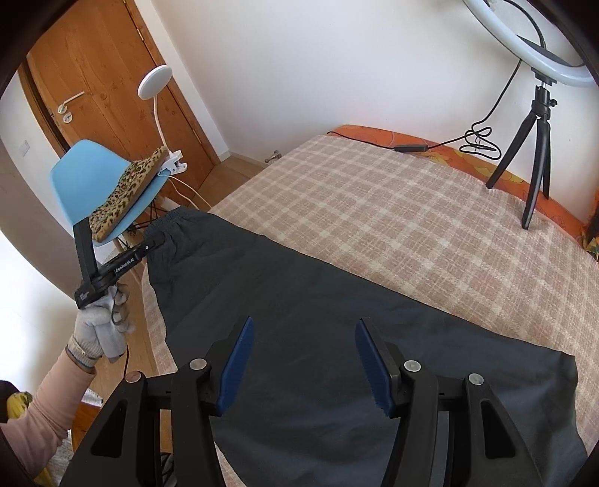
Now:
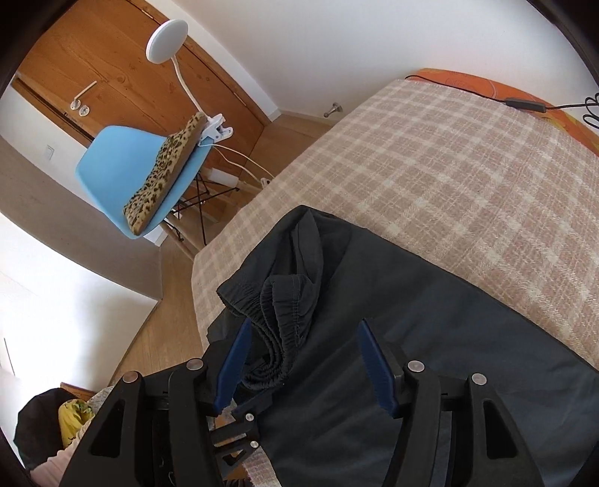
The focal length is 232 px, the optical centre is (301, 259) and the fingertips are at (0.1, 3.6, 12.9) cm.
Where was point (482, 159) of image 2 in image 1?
[354, 191]
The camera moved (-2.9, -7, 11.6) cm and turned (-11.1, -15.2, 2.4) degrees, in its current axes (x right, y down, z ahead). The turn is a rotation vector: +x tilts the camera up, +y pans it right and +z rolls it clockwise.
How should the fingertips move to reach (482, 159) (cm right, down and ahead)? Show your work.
In image 1: (354, 191)
Lens distortion: too large to triangulate
Depth ≈ 17.1 cm
Right of the camera ≈ 19.2 cm
Down from the camera ≈ -10.6 cm
From the fingertips = (right, down, depth) - fingertips = (19.2, -10.6, 17.1) - (0.1, 3.6, 12.9) = (19.1, -14.2, 4.2) cm
Between the fingers? no
